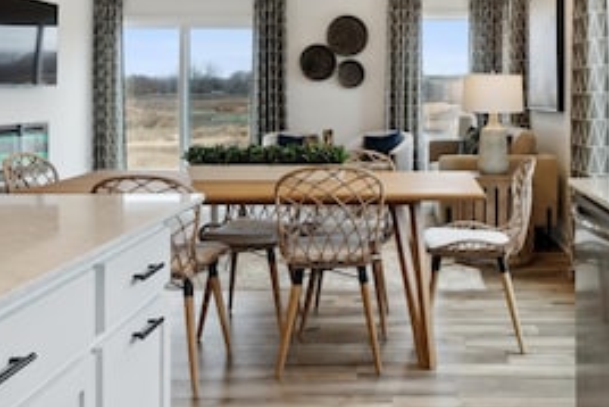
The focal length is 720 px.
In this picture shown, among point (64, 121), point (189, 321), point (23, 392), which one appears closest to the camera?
point (23, 392)

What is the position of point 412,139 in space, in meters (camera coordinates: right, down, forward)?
(1.22, -0.72, 7.93)

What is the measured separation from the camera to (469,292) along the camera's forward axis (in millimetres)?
4393

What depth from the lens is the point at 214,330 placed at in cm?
396

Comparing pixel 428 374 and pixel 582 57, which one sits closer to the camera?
pixel 428 374

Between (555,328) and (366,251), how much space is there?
115cm

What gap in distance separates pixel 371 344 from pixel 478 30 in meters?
5.40

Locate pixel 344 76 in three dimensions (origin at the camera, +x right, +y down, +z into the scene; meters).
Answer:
(0.47, -1.47, 8.18)

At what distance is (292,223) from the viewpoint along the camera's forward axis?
3.31 metres

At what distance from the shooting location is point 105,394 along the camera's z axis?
1663 millimetres

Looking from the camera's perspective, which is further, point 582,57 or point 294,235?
point 582,57

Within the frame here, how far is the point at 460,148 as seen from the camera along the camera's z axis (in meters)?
7.03

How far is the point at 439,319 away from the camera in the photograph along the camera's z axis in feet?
12.8

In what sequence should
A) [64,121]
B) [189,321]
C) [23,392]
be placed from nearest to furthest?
1. [23,392]
2. [189,321]
3. [64,121]

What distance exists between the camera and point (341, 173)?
10.8 ft

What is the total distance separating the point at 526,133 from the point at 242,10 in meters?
3.92

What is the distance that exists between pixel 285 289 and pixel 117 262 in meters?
2.98

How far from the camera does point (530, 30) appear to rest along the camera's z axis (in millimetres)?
6160

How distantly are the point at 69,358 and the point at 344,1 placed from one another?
23.5ft

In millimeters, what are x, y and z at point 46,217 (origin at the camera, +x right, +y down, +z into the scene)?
(-620, 21, 1912)

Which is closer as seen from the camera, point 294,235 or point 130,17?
point 294,235

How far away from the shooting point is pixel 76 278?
4.97 feet

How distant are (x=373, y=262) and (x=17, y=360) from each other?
2.14m
